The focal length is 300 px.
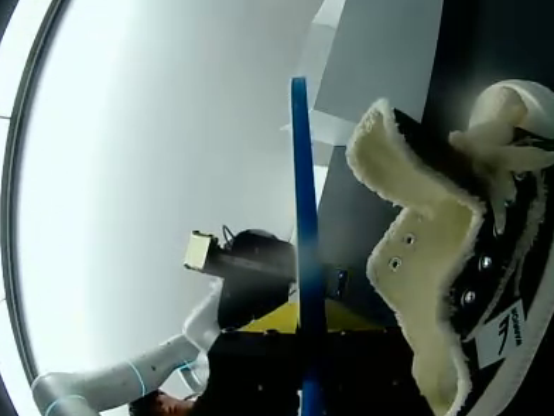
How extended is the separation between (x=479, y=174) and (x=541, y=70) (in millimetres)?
143

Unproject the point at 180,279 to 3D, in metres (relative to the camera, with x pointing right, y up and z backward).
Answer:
(-0.542, -0.394, -1.560)

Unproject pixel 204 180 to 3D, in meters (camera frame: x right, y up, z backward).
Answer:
(-0.379, 0.140, -1.508)

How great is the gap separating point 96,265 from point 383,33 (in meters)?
1.765

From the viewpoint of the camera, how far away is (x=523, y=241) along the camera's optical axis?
115mm

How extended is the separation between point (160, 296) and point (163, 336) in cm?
27.3

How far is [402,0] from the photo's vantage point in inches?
11.77

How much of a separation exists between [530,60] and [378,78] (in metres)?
0.187

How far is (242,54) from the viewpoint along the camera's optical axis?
4.709ft

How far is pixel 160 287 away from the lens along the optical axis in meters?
1.551

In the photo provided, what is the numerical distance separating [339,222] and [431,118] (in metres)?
0.286

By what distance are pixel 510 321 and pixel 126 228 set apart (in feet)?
5.481

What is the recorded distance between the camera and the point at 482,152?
0.411 ft

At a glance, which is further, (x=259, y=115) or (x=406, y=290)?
(x=259, y=115)

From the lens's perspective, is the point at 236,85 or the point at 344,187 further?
the point at 236,85

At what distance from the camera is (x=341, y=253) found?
518 millimetres

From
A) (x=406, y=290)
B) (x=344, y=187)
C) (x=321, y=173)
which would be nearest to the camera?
(x=406, y=290)

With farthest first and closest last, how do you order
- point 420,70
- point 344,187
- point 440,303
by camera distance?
point 344,187 > point 420,70 > point 440,303

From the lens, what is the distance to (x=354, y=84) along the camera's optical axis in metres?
0.318

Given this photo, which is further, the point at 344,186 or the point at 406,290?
the point at 344,186

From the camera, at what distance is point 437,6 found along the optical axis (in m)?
0.304

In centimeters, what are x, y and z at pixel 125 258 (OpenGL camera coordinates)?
(-85.9, -28.4, -150.4)

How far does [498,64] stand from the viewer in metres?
0.203
